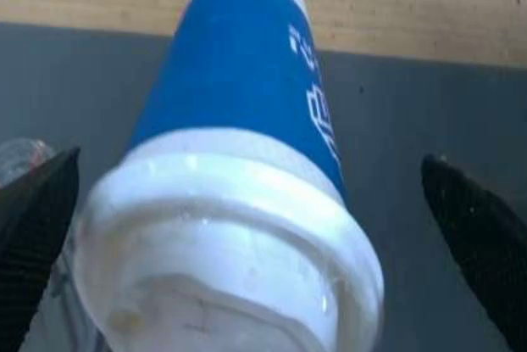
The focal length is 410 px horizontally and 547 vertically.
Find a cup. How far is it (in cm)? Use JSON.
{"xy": [238, 193], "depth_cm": 9.8}
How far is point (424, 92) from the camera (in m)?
0.226
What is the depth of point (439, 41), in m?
0.246
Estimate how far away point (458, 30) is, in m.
0.250
